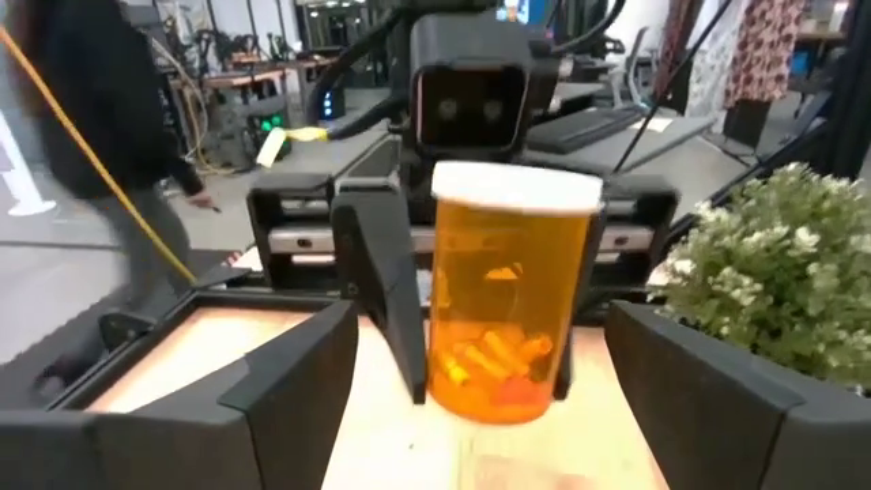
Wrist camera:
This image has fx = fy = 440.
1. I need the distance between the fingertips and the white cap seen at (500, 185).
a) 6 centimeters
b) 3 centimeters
b)
